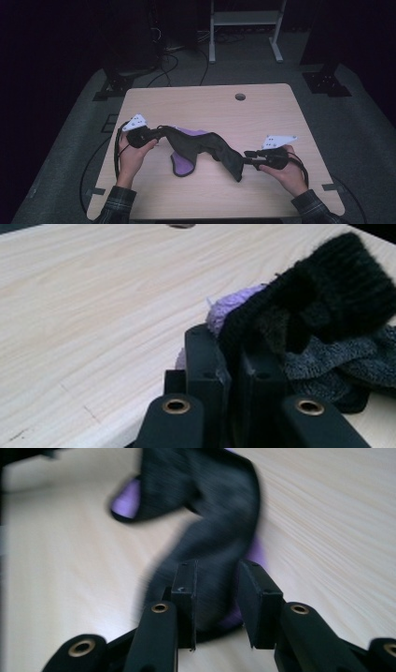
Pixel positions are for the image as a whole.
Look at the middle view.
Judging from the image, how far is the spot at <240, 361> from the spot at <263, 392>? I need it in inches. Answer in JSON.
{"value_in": 0.5}
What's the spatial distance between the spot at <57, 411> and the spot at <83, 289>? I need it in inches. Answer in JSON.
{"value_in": 5.7}
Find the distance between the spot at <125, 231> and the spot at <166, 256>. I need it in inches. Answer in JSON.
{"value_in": 3.1}
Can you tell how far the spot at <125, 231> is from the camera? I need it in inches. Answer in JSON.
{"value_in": 17.5}
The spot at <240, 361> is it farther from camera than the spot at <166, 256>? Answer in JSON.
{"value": false}
